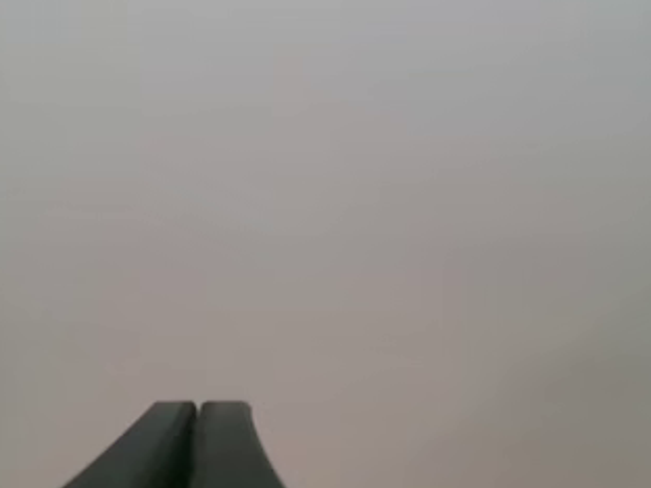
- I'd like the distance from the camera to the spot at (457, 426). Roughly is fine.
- Approximately 64 cm.
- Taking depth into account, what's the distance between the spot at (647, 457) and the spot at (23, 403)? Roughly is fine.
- Approximately 49 cm.
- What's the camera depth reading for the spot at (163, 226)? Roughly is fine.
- Approximately 59 cm.
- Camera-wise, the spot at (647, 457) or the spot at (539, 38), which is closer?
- The spot at (539, 38).
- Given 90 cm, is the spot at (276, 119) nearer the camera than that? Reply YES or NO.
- YES.
